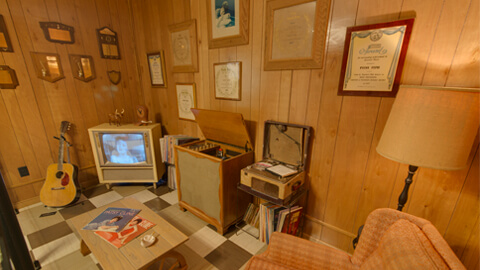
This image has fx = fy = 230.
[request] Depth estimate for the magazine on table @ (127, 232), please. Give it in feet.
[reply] 5.0
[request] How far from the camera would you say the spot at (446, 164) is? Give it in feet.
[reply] 3.5
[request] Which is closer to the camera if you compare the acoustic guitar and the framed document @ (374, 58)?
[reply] framed document
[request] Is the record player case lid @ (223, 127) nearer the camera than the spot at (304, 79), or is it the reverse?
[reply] spot at (304, 79)
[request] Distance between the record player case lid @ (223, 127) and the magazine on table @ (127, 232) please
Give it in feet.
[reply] 3.5
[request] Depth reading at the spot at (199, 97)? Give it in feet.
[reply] 7.9
